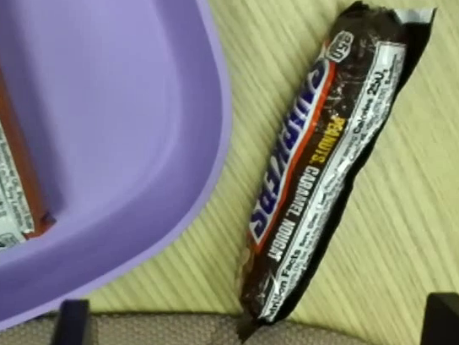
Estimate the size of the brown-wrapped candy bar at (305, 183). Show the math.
Real size: about 12.3 cm
Edges: (244, 309), (390, 9)
Apparent size = sqrt((390 - 244)^2 + (309 - 9)^2) = 334 px
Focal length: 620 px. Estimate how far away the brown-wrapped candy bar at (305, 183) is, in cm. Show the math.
Depth = focal length * real size / apparent size = 620 * 12.3 / 334 = 22.8 cm
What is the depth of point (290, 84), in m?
0.24
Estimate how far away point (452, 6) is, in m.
0.24
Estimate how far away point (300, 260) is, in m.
0.24
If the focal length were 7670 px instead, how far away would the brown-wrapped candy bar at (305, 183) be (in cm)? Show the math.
Depth = focal length * real size / apparent size = 7670 * 12.3 / 334 = 282.5 cm
